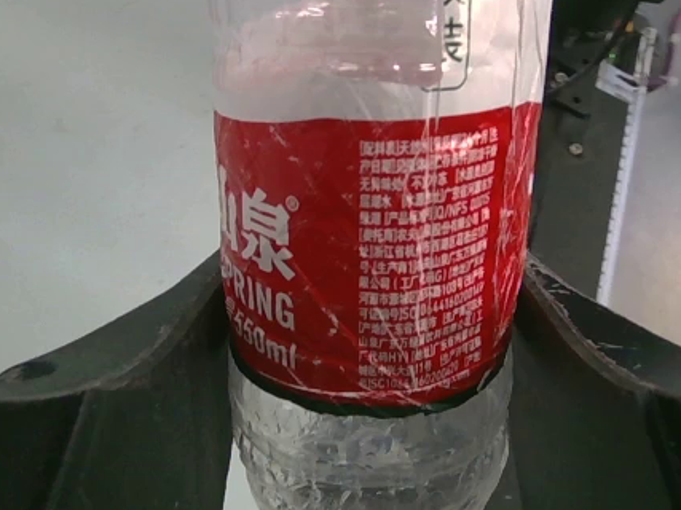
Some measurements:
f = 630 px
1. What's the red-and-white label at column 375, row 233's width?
4.9 centimeters.
